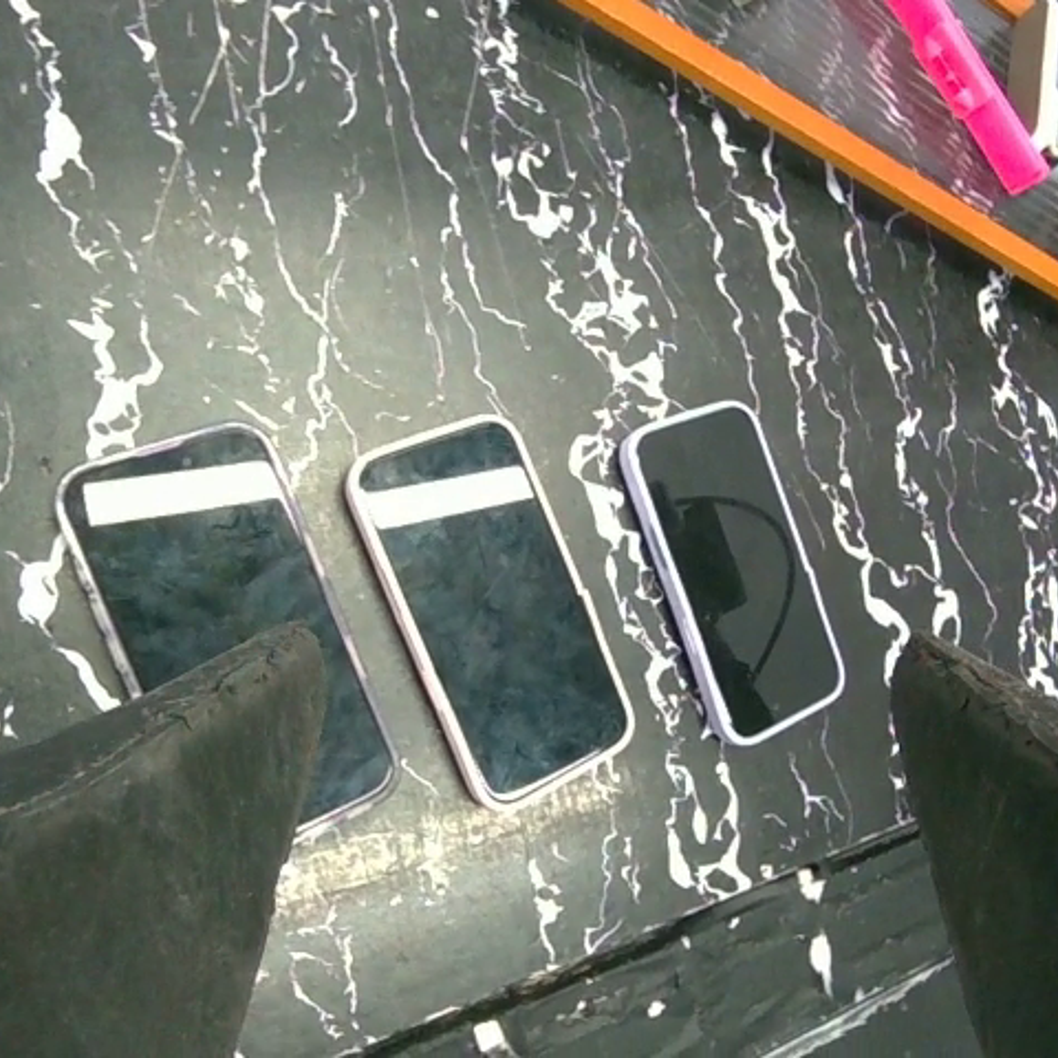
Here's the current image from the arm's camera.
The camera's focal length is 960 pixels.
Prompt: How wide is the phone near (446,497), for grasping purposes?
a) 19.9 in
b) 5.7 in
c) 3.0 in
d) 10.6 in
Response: c)

